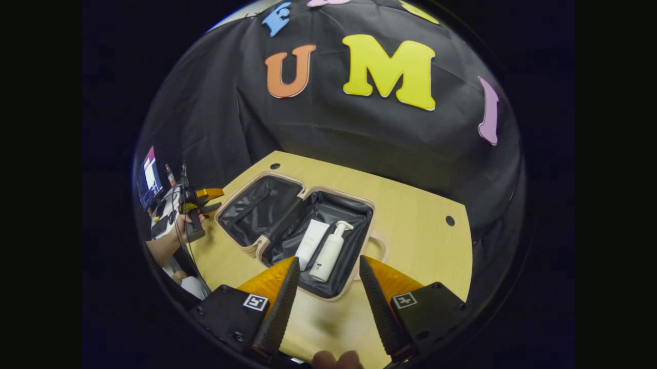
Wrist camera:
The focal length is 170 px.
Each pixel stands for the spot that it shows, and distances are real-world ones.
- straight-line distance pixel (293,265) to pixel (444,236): 53.1 centimeters
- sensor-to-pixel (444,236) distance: 44.7 centimeters
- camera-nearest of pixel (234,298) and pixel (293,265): pixel (234,298)
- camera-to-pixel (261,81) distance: 55.8 centimeters
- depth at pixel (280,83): 56.3 centimeters
